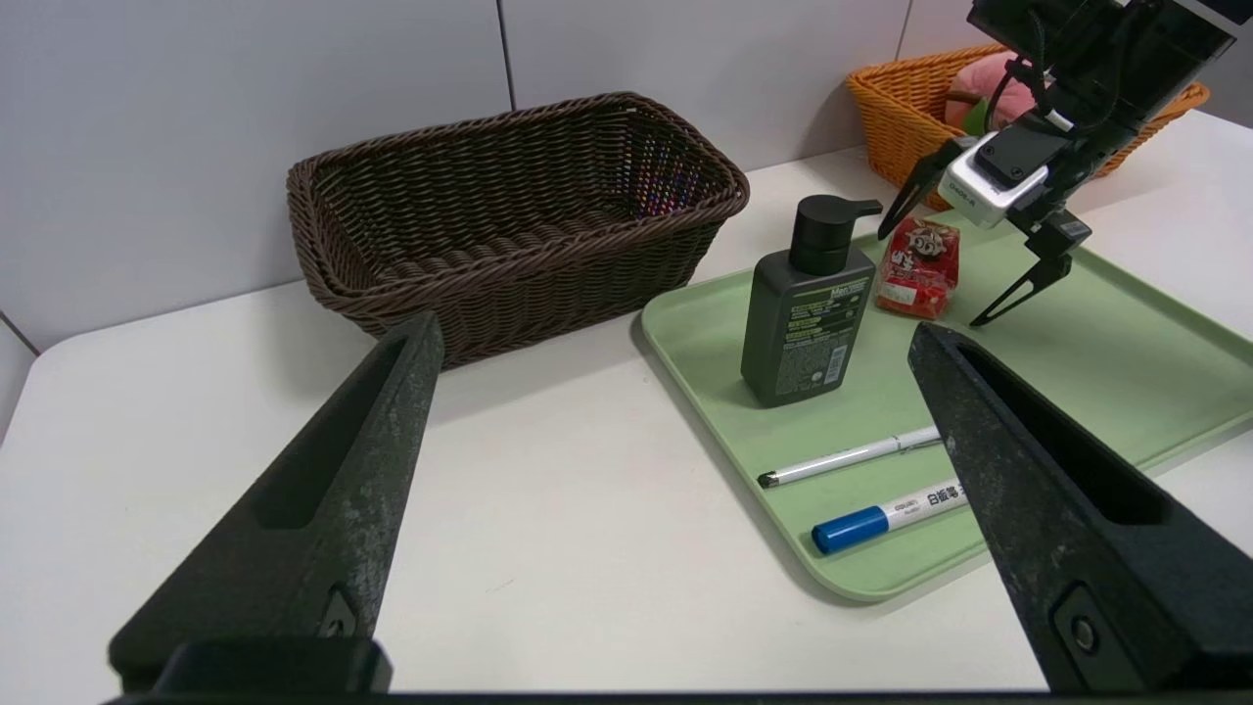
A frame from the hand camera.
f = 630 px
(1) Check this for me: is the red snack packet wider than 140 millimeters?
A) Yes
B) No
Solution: B
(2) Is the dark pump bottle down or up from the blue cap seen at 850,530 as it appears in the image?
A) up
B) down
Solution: A
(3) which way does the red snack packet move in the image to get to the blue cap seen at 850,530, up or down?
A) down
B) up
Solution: A
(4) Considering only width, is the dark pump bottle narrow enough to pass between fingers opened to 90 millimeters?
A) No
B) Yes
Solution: B
